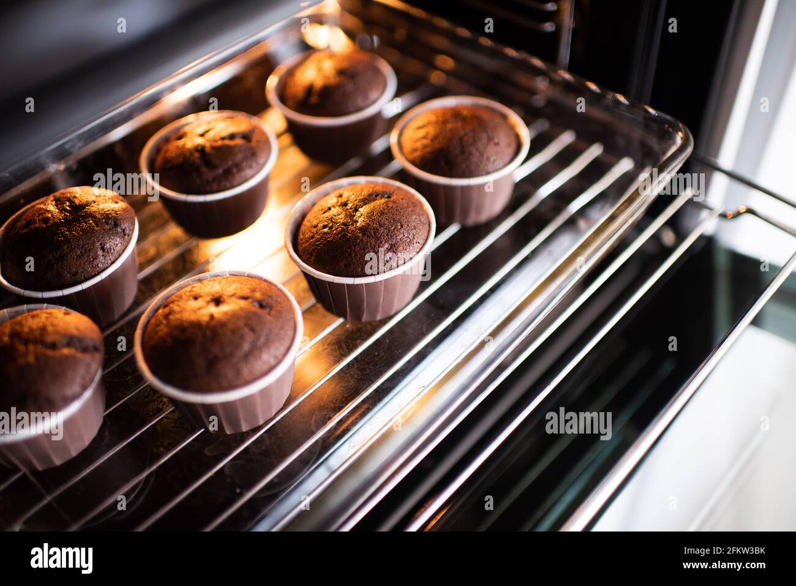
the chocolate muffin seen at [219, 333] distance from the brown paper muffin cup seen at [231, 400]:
2.8 cm
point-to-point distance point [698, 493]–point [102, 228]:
28.8 cm
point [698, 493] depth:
46.5 cm
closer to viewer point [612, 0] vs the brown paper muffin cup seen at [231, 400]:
The brown paper muffin cup seen at [231, 400]
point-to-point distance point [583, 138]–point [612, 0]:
8.2 cm
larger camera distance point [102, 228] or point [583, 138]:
Point [583, 138]
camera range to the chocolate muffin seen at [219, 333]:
43.5 cm
